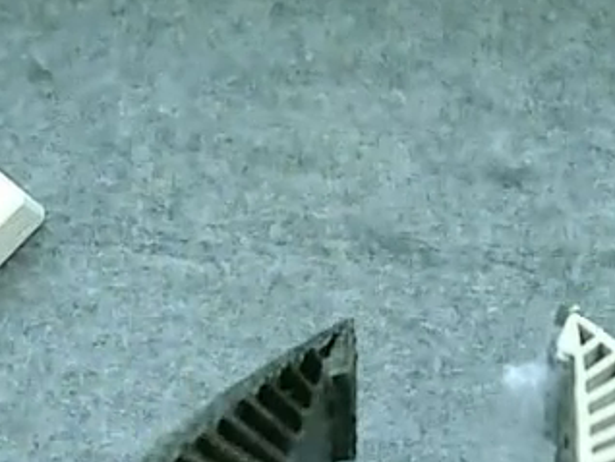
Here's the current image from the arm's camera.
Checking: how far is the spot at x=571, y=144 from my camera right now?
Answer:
Looks like 31.1 cm.
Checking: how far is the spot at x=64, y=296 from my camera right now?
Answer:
Looks like 29.6 cm.
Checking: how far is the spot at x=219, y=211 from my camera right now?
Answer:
Looks like 30.3 cm.
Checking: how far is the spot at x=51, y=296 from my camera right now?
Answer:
Looks like 29.6 cm.
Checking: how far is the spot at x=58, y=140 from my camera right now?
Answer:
Looks like 30.7 cm.
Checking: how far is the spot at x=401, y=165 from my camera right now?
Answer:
Looks like 30.8 cm.
